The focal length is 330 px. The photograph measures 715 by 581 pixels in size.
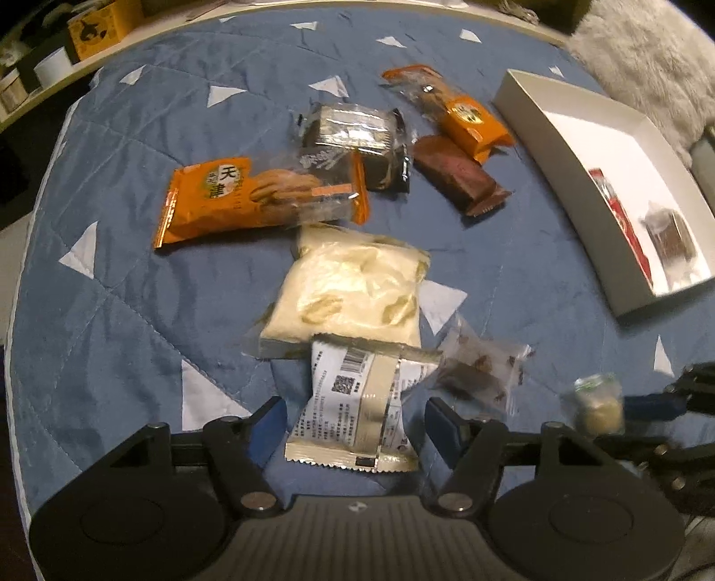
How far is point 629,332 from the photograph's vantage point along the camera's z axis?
0.713 ft

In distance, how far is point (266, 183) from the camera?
0.173 metres

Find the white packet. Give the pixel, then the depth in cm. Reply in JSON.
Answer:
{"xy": [353, 416], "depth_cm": 14.0}

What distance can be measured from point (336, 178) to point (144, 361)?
0.486 ft

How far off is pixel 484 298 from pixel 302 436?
0.143 metres

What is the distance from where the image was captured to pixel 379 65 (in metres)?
0.274

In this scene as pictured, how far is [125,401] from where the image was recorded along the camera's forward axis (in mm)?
145

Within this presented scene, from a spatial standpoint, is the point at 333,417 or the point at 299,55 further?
the point at 299,55

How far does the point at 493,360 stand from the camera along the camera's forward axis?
16.5cm

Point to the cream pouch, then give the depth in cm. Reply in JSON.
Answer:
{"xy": [353, 291], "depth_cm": 17.3}

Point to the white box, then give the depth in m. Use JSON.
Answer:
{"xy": [581, 192], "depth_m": 0.222}

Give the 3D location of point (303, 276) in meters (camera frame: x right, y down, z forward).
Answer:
(-0.028, -0.026, 0.174)

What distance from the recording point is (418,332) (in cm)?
17.5

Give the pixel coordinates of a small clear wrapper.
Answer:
[478, 371]

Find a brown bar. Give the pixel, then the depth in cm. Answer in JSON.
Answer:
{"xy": [460, 174], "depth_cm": 22.7}

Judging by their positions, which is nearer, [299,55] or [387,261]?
[387,261]

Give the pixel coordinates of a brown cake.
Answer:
[673,235]

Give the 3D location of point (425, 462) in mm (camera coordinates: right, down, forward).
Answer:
(36, 72, 163)

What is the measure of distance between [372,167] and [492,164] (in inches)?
4.92

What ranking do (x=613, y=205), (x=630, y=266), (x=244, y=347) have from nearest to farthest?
(x=244, y=347), (x=630, y=266), (x=613, y=205)

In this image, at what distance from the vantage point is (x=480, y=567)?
40 mm

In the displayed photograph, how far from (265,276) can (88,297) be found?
0.120 metres

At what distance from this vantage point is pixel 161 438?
80 mm
